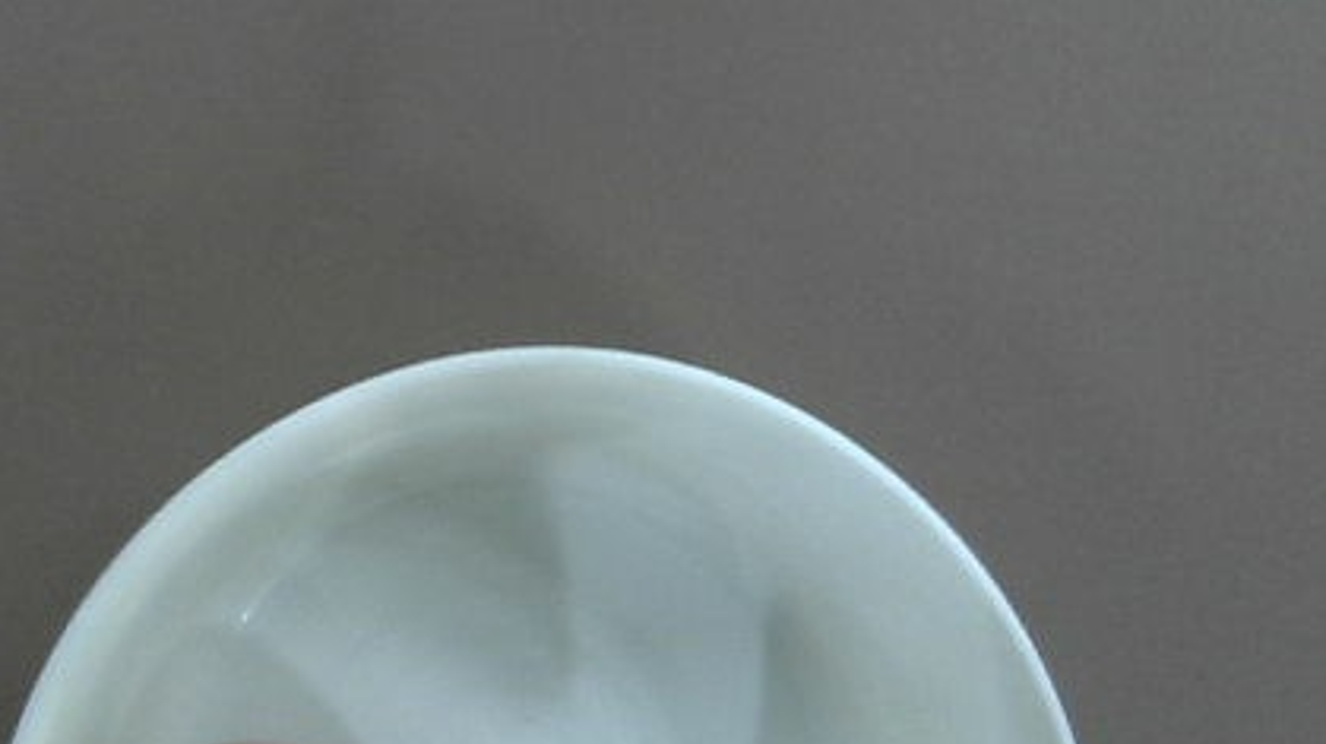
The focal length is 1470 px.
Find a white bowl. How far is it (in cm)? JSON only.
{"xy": [704, 656], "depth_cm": 20.1}
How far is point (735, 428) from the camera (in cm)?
16.9
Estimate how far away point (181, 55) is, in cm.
21.0
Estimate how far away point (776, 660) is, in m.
0.20
